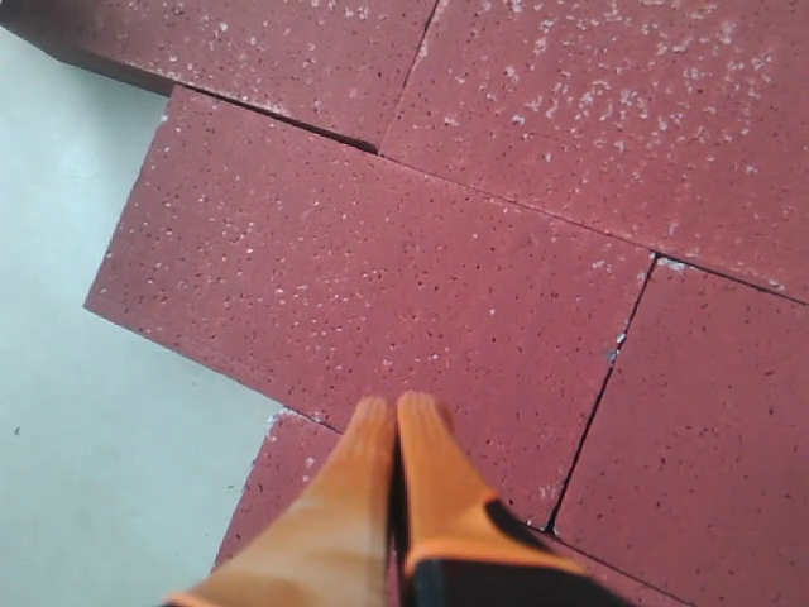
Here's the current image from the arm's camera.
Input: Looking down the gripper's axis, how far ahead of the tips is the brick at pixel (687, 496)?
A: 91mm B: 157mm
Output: A
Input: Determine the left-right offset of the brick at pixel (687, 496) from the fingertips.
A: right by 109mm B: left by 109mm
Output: A
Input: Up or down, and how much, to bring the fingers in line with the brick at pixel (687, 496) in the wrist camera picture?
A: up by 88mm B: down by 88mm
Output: B
